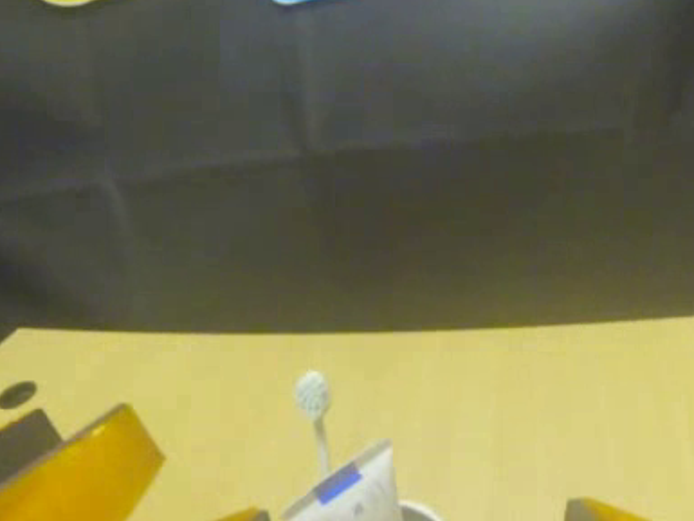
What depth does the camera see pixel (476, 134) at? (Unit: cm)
51.0 cm
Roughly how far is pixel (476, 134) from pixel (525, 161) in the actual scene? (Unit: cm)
5.3 cm
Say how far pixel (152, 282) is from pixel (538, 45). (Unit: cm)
55.6 cm
